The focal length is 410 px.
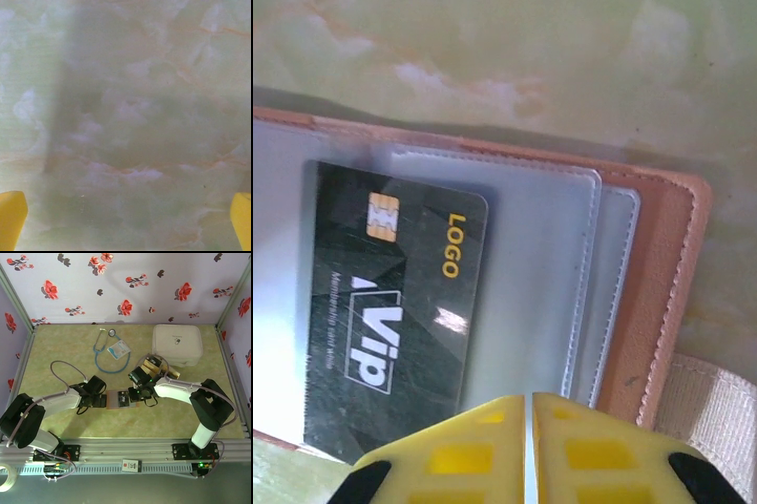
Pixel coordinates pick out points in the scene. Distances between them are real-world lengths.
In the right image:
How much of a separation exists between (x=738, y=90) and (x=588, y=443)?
7.8cm

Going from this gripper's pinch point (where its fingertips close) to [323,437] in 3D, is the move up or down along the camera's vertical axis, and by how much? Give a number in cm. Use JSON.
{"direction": "down", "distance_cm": 2.0}

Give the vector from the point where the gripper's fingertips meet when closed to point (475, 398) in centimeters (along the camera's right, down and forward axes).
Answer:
(-1.3, 0.3, 1.8)

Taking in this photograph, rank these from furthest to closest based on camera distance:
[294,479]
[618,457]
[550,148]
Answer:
[294,479]
[550,148]
[618,457]

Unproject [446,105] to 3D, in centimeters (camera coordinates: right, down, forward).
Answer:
(-1.5, -3.8, 10.5)

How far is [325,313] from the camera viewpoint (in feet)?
0.39

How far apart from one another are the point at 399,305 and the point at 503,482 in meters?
0.06

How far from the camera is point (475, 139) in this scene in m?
0.10

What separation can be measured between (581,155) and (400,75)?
53 mm

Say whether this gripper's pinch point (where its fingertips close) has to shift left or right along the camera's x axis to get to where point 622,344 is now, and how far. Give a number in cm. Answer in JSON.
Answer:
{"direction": "right", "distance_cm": 2.3}

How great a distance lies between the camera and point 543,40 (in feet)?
0.31

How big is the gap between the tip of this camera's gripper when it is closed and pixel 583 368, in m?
0.02

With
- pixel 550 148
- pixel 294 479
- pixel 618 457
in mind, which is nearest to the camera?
pixel 618 457

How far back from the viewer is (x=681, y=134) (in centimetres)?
8.9

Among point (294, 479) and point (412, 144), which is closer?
point (412, 144)

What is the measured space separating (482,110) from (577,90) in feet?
0.08

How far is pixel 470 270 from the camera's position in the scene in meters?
0.10

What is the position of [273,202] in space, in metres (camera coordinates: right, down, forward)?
(-0.066, -0.014, 0.118)

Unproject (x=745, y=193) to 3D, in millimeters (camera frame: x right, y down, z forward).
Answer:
(53, -13, 87)

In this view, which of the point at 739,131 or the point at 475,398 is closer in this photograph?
the point at 739,131

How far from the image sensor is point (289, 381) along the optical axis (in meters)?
0.13

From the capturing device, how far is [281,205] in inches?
4.63

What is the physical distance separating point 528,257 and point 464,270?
0.055 feet

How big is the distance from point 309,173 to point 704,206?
0.334ft

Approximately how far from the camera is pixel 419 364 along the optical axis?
0.366 feet

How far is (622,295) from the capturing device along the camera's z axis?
0.316 feet
